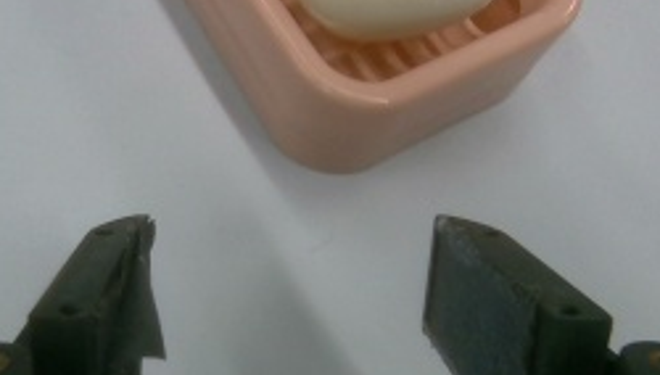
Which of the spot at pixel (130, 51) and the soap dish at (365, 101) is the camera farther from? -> the spot at pixel (130, 51)
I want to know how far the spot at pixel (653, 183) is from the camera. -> about 18.2 cm
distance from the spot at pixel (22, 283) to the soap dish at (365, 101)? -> about 9.1 cm
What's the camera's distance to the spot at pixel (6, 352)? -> about 6.1 cm
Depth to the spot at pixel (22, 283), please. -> about 12.8 cm
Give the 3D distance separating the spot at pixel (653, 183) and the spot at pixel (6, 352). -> about 17.8 cm
